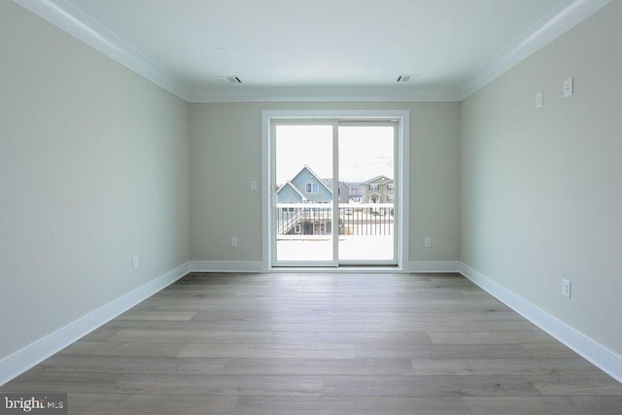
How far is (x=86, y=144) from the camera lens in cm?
268

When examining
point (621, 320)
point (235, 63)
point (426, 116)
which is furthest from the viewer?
point (426, 116)

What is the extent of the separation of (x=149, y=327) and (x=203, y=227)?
1.95m

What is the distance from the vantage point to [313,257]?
4.85m

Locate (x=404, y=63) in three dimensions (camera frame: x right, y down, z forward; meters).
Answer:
(0.97, -1.49, 3.56)

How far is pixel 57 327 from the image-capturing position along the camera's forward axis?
2406 mm

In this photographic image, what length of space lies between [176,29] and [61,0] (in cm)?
76

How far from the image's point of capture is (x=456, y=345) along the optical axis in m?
2.47

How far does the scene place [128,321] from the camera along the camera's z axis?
9.66 ft

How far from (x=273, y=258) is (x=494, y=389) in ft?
10.8

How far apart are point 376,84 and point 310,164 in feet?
4.40

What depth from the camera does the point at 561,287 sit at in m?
2.58

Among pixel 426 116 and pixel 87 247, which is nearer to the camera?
pixel 87 247

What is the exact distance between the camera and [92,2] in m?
2.39

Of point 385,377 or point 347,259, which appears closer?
point 385,377

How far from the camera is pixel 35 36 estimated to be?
2219 millimetres

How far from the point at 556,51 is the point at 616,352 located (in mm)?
2135

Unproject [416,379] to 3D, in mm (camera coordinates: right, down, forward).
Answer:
(623, 1016, 2033)

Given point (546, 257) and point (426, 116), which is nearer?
point (546, 257)

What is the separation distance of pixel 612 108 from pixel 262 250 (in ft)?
12.3

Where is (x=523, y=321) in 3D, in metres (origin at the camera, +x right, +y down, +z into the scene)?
(1.80, 0.96, 2.92)

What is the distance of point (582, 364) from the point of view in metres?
2.19

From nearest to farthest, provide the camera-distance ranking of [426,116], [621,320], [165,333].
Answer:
[621,320], [165,333], [426,116]
